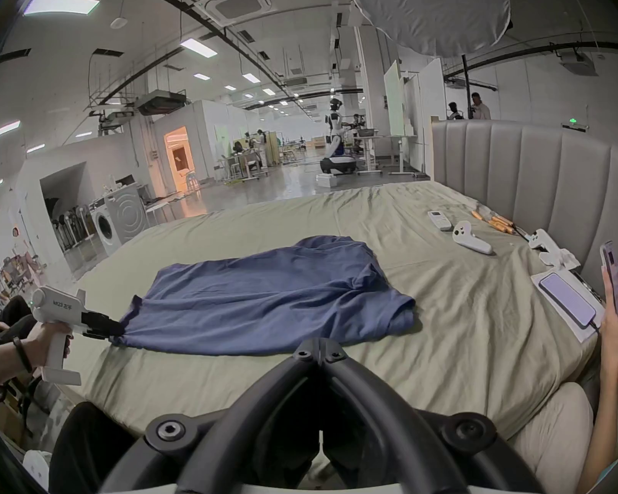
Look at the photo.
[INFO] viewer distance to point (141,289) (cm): 55.2
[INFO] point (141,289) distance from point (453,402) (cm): 80.6
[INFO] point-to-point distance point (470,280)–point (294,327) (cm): 37.3
